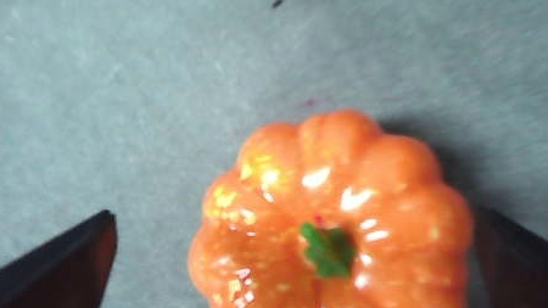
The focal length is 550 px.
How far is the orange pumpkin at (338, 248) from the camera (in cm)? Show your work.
Real size: about 7.6 cm
Endpoints: (191, 248), (467, 248)
Size in pixels = 467 - 191 = 276 px
Distance from the camera = focal length * real size / size in pixels = 550 * 7.6 / 276 = 15.1 cm
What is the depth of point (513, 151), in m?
0.190
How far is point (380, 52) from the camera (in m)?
0.205
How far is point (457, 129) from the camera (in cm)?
19.5
